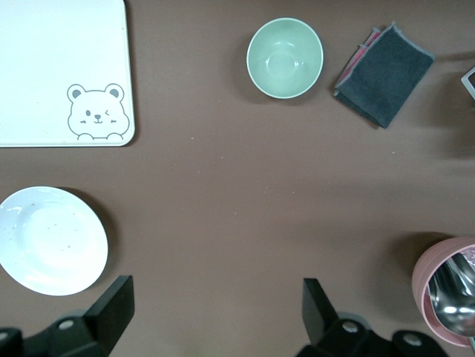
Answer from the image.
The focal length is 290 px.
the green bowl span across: 5 in
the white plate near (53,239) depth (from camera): 23 in
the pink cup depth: 20 in
